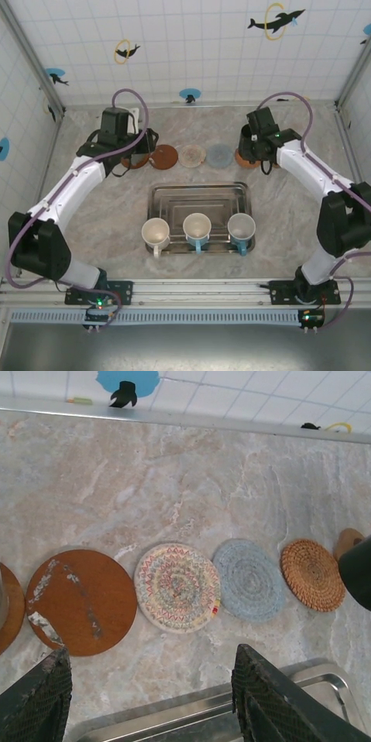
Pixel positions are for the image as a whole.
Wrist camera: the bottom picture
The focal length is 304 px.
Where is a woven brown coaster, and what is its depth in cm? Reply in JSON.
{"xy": [313, 573], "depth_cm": 42.0}
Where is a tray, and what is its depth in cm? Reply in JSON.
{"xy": [211, 711], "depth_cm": 30.3}
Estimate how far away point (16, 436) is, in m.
0.366
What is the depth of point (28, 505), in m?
0.336
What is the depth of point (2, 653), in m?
0.272
